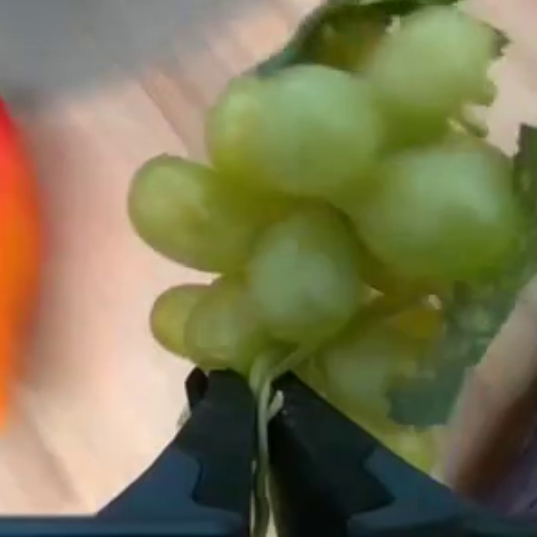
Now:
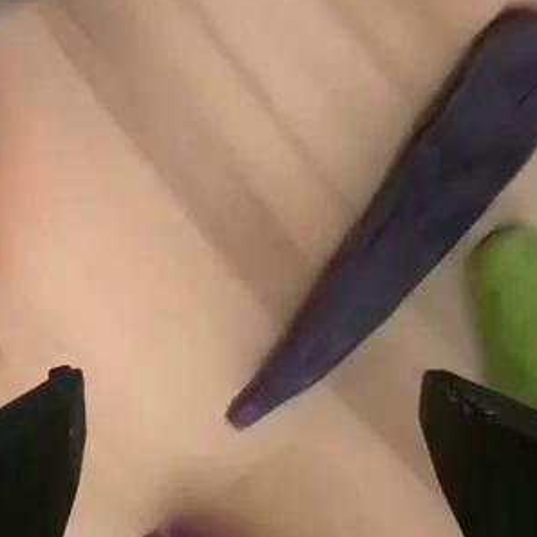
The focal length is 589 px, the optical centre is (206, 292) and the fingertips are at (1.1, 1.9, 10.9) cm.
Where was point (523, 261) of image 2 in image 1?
out of view
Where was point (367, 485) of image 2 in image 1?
out of view
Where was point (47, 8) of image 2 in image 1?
[152, 85]
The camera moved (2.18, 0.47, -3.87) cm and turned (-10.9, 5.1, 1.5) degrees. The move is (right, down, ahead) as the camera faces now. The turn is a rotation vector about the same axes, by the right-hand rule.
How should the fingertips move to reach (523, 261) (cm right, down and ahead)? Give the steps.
Same point in image 1: out of view, so can't triangulate
Depth by eye ≈ 17.9 cm
Right of the camera = (x − centre x) × depth ÷ focal length = (523 − 206) × 17.9 ÷ 589 = 9.6 cm
Down from the camera = (y − centre y) × depth ÷ focal length = (261 − 292) × 17.9 ÷ 589 = -0.9 cm
From the fingertips = (right, down, depth) − fingertips = (9.6, -0.9, 17.9) − (1.1, 1.9, 10.9) = (8.5, -2.8, 7.0) cm
Between the fingers? no
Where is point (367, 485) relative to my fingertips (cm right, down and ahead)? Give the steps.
Same point in image 1: out of view, so can't triangulate
Depth by eye ≈ 24.1 cm
Right of the camera = (x − centre x) × depth ÷ focal length = (367 − 206) × 24.1 ÷ 589 = 6.6 cm
Down from the camera = (y − centre y) × depth ÷ focal length = (485 − 292) × 24.1 ÷ 589 = 7.9 cm
From the fingertips = (right, down, depth) − fingertips = (6.6, 7.9, 24.1) − (1.1, 1.9, 10.9) = (5.5, 6.0, 13.2) cm
Between the fingers? no
